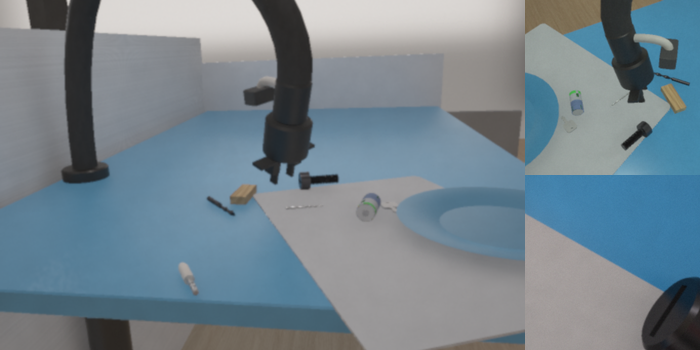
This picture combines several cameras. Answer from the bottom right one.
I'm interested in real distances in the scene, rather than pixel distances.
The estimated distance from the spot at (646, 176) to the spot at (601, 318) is 6 centimetres.
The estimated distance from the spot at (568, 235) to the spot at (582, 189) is 2 centimetres.
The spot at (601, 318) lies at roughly 16 centimetres from the camera.
